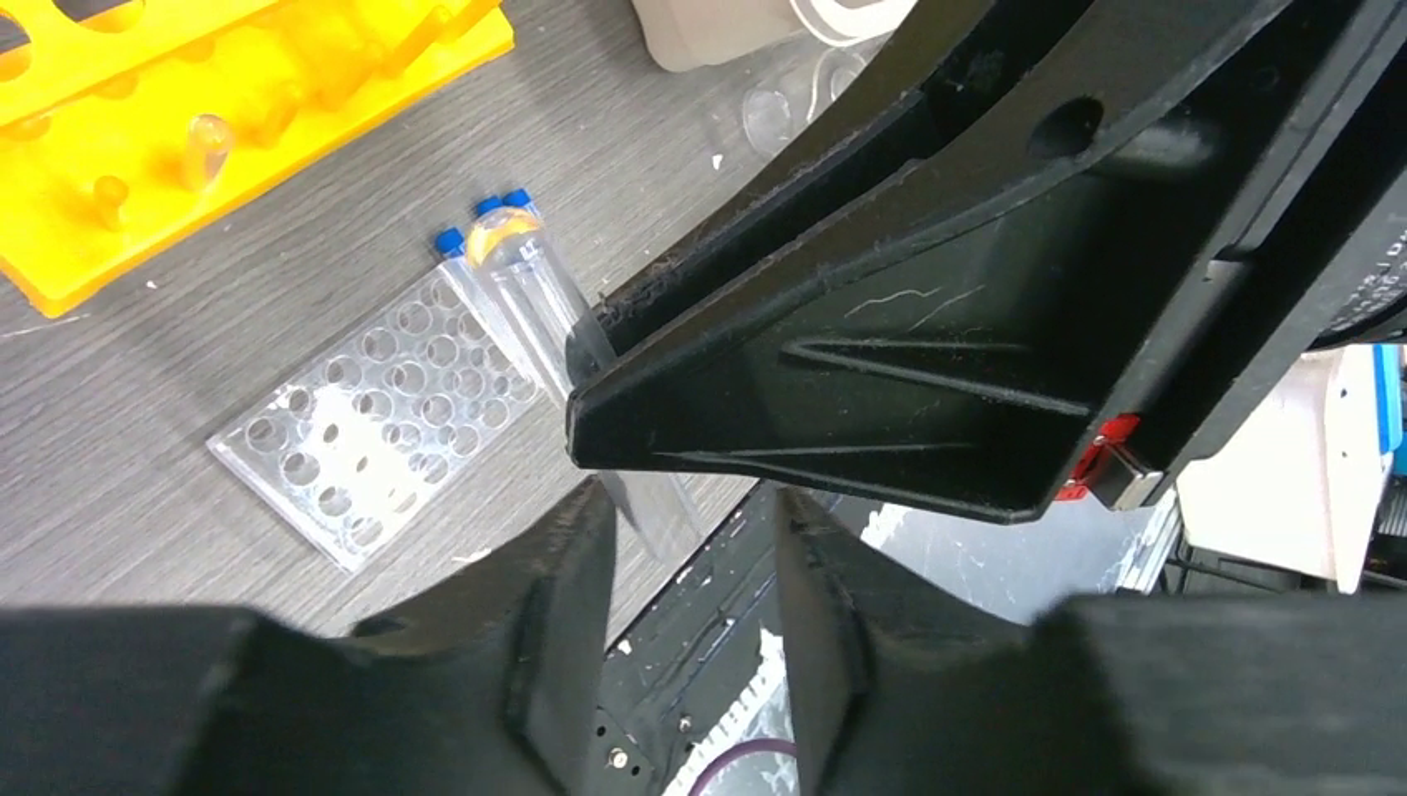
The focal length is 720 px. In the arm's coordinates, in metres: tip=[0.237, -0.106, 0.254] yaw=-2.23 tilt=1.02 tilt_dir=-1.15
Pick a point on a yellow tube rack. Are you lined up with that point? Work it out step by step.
Yellow tube rack: pixel (178, 98)
Spot straight below the gripper: (392, 433)
Gap right in the image ≈ -0.082 m
Gap up in the image ≈ 0.134 m
Image right, in the arm's axes = (cos(yaw), sin(yaw)) = (cos(-2.23), sin(-2.23)) = (-0.612, -0.790)
Image up, in the arm's axes = (-sin(yaw), cos(yaw)) = (0.790, -0.612)
Move = gap right * image right + gap up * image up = -0.082 * (-0.612, -0.790) + 0.134 * (0.790, -0.612) = (0.156, -0.017) m
New position = tip + move = (0.237, -0.106) + (0.156, -0.017) = (0.393, -0.123) m
Length of the move = sqrt(0.156^2 + (-0.017)^2) = 0.157 m
Lined up (within 0.02 m)? 0.157 >= 0.02, so no
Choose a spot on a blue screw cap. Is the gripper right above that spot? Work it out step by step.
Blue screw cap: pixel (452, 239)
Spot straight below the gripper: (392, 433)
Gap right in the image ≈ 0.026 m
Gap up in the image ≈ 0.094 m
Image right, in the arm's axes = (cos(yaw), sin(yaw)) = (cos(-2.23), sin(-2.23)) = (-0.612, -0.790)
Image up, in the arm's axes = (-sin(yaw), cos(yaw)) = (0.790, -0.612)
Move = gap right * image right + gap up * image up = 0.026 * (-0.612, -0.790) + 0.094 * (0.790, -0.612) = (0.058, -0.078) m
New position = tip + move = (0.237, -0.106) + (0.058, -0.078) = (0.295, -0.184) m
Length of the move = sqrt(0.058^2 + (-0.078)^2) = 0.097 m
Lined up (within 0.02 m)? 0.097 >= 0.02, so no
